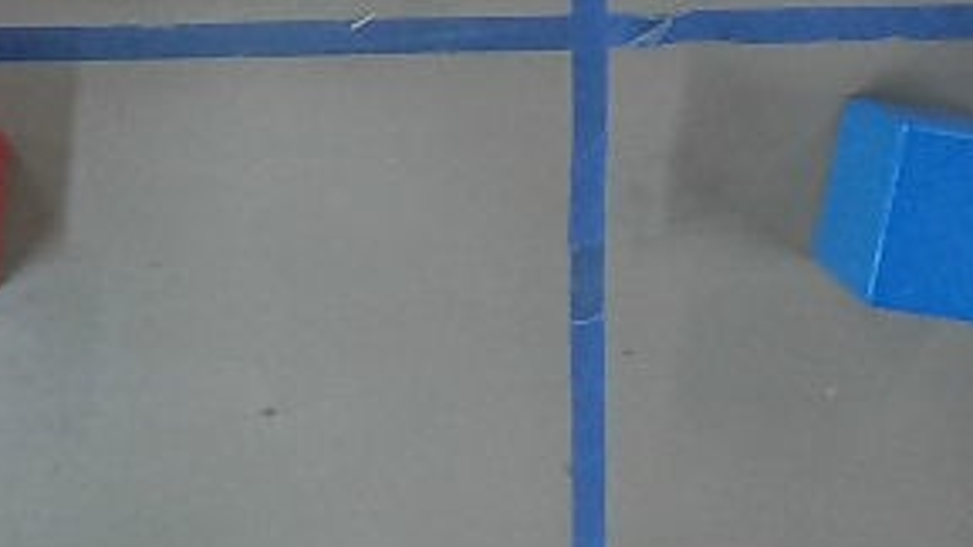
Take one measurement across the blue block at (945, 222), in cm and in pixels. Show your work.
Actual size ≈ 5.1 cm
Edges: (924, 313), (969, 119)
Apparent size = √((969 - 924)² + (313 - 119)²) = 199 px
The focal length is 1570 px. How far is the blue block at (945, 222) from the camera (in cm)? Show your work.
Distance = focal length × actual size / apparent size = 1570 × 5.1 / 199 = 40.2 cm
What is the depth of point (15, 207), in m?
0.45
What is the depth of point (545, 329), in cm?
45.6
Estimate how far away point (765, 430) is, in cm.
46.2
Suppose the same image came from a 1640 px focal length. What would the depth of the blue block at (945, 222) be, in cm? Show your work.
Distance = focal length × actual size / apparent size = 1640 × 5.1 / 199 = 42.0 cm
